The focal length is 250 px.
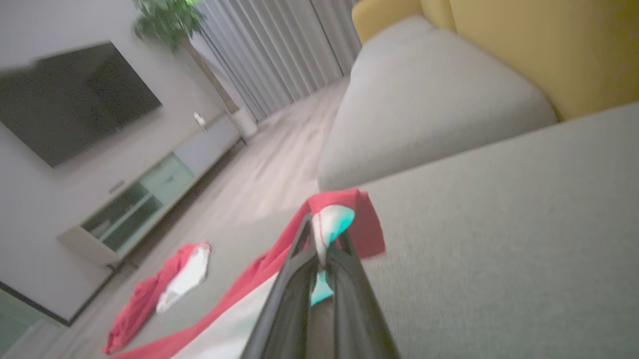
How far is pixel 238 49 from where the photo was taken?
3611 mm

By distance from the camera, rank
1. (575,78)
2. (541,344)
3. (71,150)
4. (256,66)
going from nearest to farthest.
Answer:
1. (541,344)
2. (575,78)
3. (71,150)
4. (256,66)

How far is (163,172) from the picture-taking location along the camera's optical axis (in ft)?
7.249

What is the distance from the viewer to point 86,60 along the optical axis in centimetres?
209.3

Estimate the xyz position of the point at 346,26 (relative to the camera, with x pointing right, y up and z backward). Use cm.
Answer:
(35.3, 232.2, -325.1)

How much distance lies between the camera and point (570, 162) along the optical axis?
0.896 ft

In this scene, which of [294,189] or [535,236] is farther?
[294,189]

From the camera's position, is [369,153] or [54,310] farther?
[54,310]

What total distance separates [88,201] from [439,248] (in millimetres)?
2584

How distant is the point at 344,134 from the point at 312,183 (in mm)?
727

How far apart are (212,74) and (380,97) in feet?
11.046

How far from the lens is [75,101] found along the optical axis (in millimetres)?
1953

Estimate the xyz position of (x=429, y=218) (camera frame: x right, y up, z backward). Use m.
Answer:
(0.139, -0.024, -0.312)

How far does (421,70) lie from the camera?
0.840 meters

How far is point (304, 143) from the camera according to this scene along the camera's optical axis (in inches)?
83.46

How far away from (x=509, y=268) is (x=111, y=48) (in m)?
3.432

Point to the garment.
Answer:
(345, 219)

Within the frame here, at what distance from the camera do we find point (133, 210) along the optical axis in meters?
1.969
